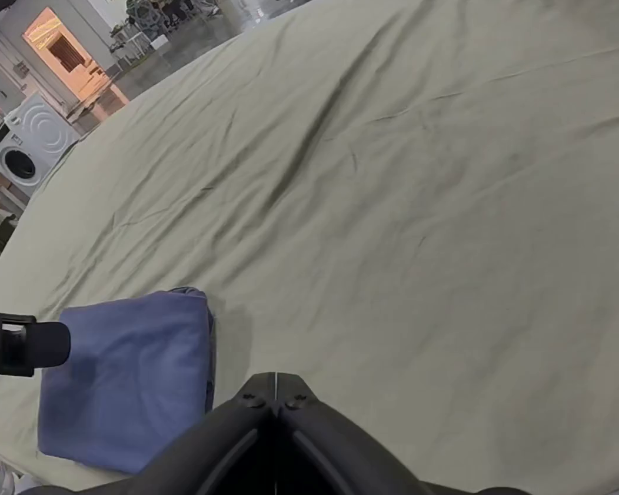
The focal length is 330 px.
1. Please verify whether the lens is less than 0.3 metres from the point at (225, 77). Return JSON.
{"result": false}
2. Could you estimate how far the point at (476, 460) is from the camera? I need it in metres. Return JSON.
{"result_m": 0.155}
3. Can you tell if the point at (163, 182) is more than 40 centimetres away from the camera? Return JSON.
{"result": true}
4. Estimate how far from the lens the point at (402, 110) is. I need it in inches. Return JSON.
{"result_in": 13.8}
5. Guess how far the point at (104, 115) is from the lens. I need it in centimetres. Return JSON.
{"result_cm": 379.7}
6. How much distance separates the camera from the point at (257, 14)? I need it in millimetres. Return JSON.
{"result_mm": 3226}
